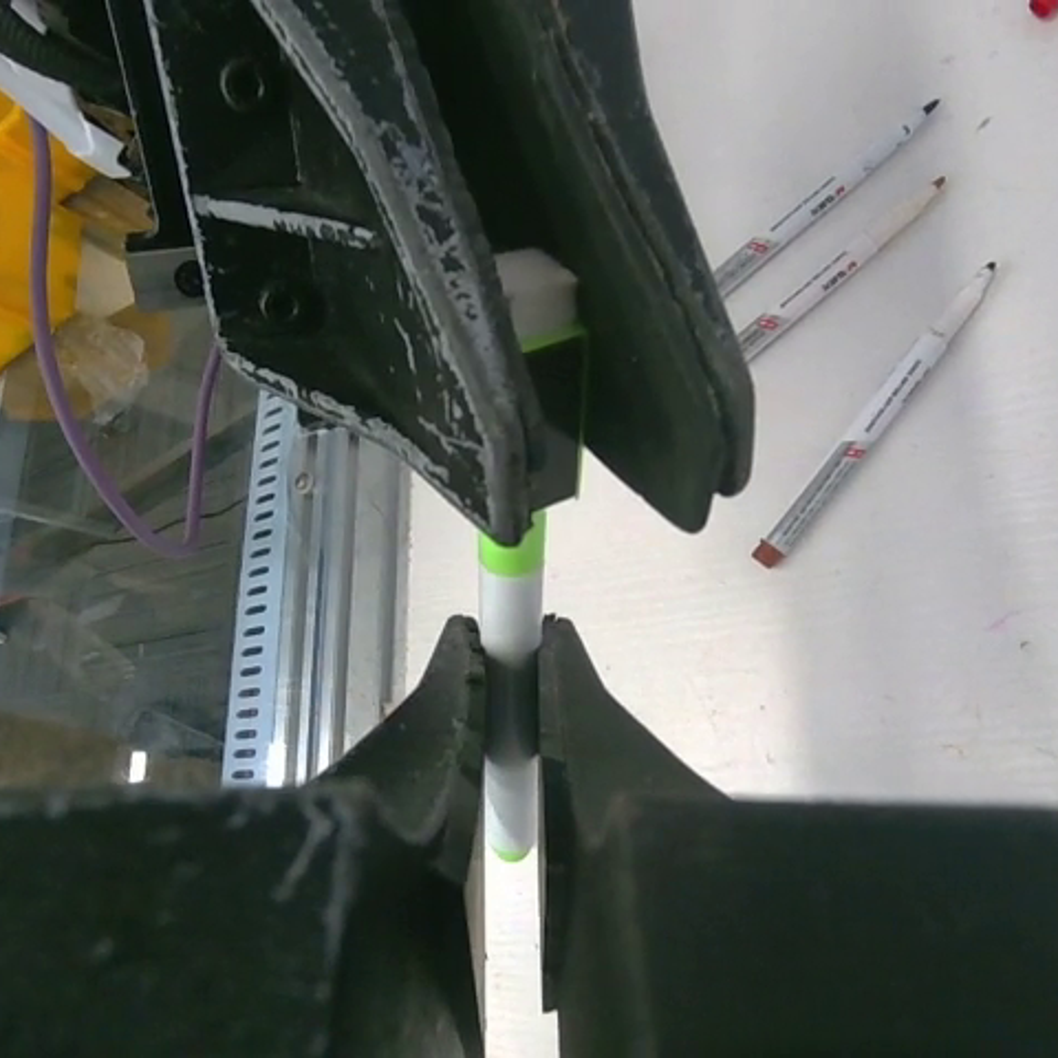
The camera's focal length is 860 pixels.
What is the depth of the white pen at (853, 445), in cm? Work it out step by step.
Actual span ≈ 13.2 cm
Endpoints: (763, 563), (995, 263)
Span in the image = √((995 − 763)² + (563 − 263)²) = 379 px
Depth = focal length × actual span ÷ span in the image = 860 × 13.2 ÷ 379 = 30.0 cm
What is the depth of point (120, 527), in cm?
59.4
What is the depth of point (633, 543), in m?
0.352
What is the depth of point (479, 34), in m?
0.100
